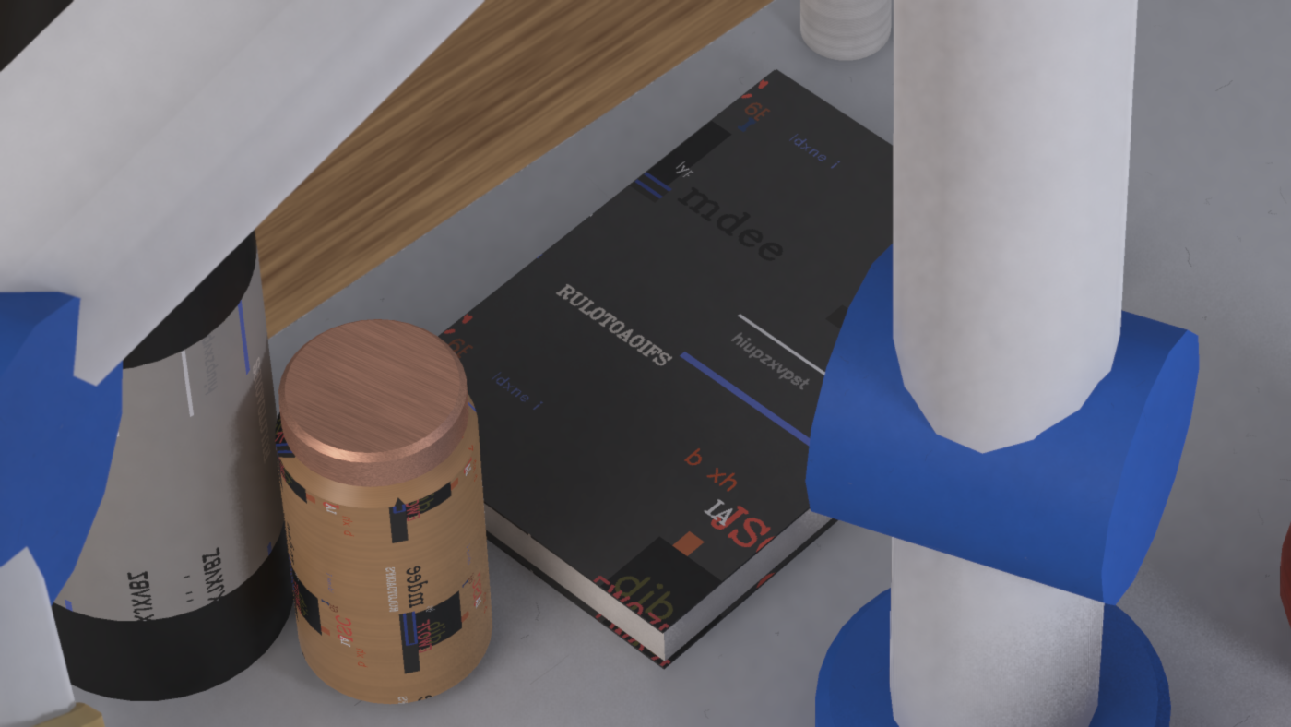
Does the spot at pixel (1112, 721) sit beyond the 300 centimeters mark from the camera? No.
How far does the spot at pixel (53, 7) lie from the point of view of this shot? Roughly is fine. I'd say 147 centimeters.
How far is the book at pixel (679, 368) from where the picture was taken? Roughly is fine. 172 centimeters or so.
Tell me how far into the scene the jar at pixel (384, 511) sits, measured from the camera. Roughly is fine. Around 158 centimeters.
How far does the camera sit from the spot at pixel (135, 354)? Roughly is fine. Approximately 154 centimeters.
